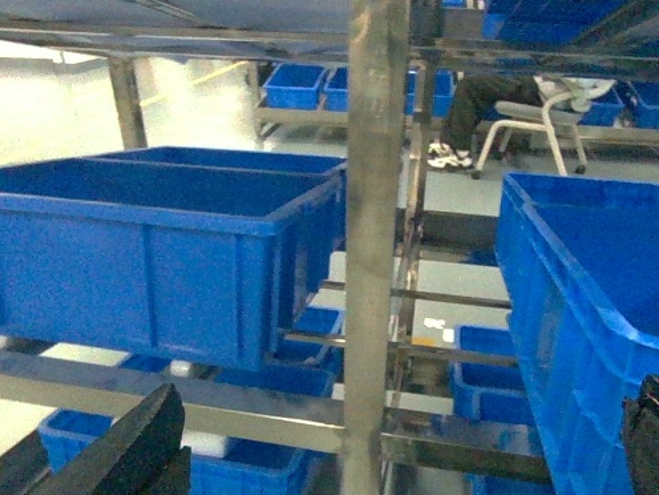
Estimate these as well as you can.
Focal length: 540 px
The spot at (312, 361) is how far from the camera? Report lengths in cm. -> 111.6
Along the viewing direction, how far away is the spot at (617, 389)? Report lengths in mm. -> 326
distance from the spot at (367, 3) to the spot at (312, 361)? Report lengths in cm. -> 86.7
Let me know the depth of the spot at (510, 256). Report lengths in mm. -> 870
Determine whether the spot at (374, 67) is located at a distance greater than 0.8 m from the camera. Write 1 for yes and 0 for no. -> 0
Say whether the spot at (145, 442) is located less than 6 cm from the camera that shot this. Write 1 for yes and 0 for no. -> 0
